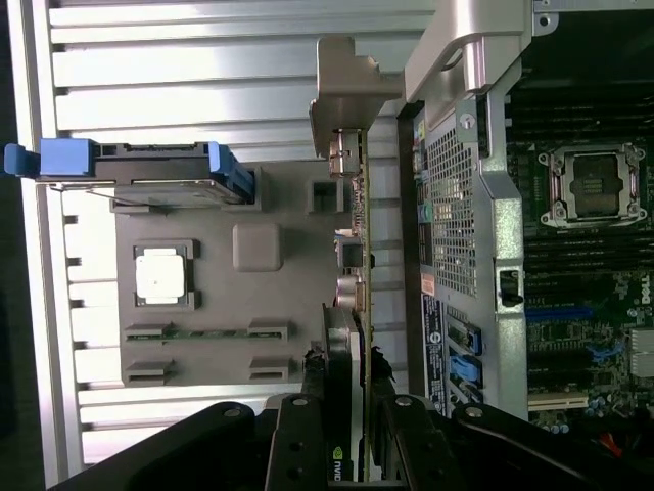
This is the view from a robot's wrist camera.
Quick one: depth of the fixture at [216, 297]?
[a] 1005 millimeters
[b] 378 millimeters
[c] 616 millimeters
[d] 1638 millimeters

b

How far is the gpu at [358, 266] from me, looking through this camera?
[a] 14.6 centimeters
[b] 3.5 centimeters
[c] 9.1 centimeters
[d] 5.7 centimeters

a

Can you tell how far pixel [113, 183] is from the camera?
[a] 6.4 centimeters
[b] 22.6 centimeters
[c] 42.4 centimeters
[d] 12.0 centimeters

b

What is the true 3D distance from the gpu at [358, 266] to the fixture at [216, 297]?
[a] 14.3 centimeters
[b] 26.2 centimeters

b

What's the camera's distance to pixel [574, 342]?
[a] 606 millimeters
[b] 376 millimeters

b

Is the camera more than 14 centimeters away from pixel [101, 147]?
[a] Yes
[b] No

a

